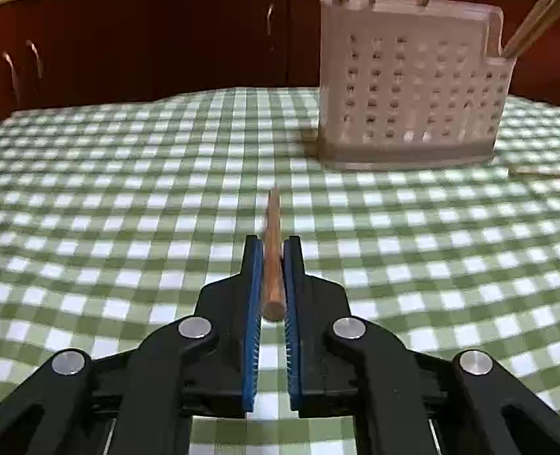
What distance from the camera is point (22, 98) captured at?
569 mm

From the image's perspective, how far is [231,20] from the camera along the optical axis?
2.520 feet

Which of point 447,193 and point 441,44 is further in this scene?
point 447,193

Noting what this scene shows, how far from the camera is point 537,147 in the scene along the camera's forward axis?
1.289 feet

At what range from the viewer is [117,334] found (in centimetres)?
21.2

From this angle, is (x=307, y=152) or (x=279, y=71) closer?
(x=307, y=152)

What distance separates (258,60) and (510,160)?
1.958 ft

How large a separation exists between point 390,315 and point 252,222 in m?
0.123

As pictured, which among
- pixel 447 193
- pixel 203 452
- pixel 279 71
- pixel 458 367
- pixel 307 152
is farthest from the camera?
pixel 279 71

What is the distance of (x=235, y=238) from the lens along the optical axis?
0.929 feet

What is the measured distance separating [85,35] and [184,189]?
1.862 ft

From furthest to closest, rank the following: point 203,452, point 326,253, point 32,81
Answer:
point 32,81 > point 326,253 > point 203,452

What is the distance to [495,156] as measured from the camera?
0.377m

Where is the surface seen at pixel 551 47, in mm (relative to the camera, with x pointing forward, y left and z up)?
(582, -518, 310)

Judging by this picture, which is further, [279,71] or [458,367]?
[279,71]

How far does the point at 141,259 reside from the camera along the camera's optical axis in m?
0.264

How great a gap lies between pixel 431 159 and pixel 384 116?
68 mm

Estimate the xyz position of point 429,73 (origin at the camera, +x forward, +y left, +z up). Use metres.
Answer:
(0.300, -0.124, 0.122)

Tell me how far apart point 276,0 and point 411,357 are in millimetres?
793

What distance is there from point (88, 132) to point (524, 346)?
0.456 m

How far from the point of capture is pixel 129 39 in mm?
798

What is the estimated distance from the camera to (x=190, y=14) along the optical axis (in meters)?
0.789

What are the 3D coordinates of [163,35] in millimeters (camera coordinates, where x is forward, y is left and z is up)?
(842, 275, 439)
